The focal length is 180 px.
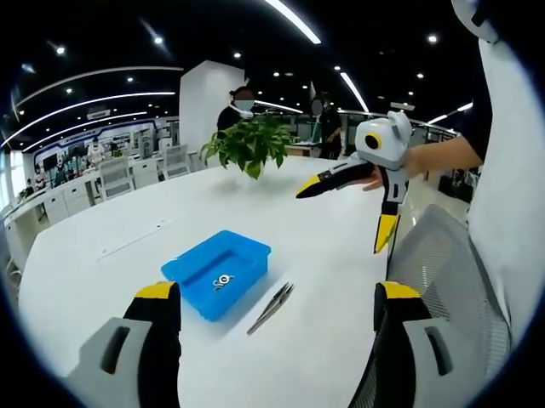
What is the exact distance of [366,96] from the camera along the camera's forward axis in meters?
4.042

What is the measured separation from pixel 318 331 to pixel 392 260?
0.836 ft

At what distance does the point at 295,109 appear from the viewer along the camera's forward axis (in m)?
4.988

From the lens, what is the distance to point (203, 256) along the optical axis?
320mm

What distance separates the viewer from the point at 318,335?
19.7 centimetres

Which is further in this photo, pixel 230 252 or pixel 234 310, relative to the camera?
pixel 230 252

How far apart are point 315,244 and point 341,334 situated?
0.236 metres

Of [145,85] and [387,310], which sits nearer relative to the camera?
[387,310]

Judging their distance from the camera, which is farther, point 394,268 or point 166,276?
point 394,268

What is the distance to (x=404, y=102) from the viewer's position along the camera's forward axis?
3.694m

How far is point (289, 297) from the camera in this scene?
0.267 metres

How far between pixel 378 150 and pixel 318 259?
0.802 ft

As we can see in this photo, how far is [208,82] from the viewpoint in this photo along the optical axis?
2558 millimetres

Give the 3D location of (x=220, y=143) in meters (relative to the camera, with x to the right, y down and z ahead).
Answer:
(-0.233, -0.263, 0.707)

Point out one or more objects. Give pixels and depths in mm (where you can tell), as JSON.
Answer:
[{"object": "blue container", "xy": [217, 272], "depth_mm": 315}, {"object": "grey mesh chair", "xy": [443, 281]}]

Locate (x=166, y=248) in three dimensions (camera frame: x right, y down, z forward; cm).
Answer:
(-26.7, 10.6, 37.1)

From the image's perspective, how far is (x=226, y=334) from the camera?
197 millimetres

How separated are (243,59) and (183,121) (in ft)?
5.940
